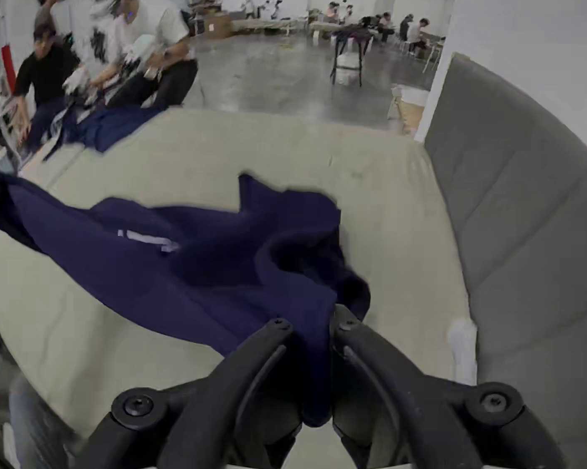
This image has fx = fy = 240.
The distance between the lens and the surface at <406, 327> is 39cm.
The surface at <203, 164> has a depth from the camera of 65cm.
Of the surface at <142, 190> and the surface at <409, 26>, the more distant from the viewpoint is the surface at <409, 26>.
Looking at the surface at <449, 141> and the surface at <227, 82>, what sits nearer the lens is the surface at <449, 141>.
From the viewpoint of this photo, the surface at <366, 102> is 220cm away.
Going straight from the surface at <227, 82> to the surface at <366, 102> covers 174cm.
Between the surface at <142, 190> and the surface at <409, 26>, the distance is 701cm.
